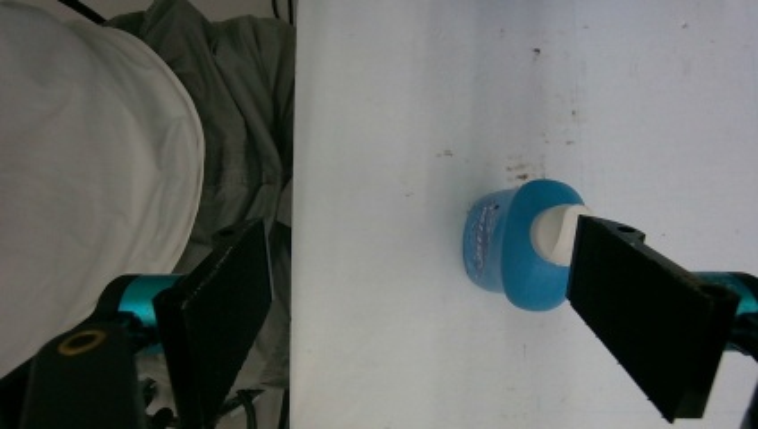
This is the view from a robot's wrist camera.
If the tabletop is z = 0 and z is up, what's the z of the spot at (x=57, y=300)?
97 millimeters
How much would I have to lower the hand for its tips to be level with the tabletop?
289 millimeters
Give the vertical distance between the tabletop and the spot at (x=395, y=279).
0 millimeters
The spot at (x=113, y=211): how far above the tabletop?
78 millimeters
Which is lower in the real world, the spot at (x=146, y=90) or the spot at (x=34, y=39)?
The spot at (x=146, y=90)
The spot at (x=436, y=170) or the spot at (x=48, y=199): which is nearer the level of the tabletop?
The spot at (x=436, y=170)
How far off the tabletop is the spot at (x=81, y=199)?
101 millimeters
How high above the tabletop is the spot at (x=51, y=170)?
122 millimeters
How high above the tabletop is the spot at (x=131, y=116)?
68 millimeters
